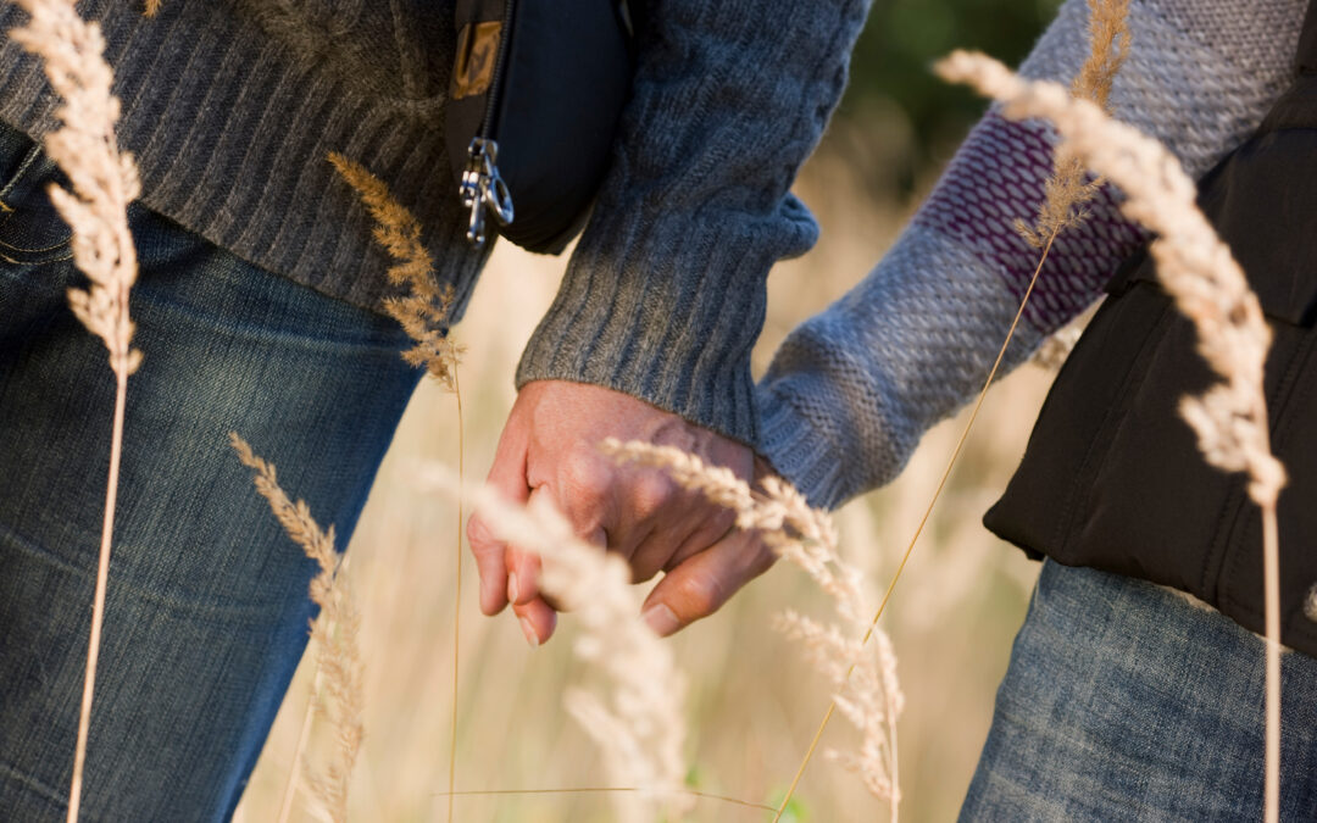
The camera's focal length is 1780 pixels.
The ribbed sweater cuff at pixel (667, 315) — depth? 26.8 inches
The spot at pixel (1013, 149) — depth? 27.5 inches
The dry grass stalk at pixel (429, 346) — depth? 25.4 inches
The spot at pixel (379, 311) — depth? 26.7 inches
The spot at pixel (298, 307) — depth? 25.9 inches
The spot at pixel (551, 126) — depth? 24.4 inches
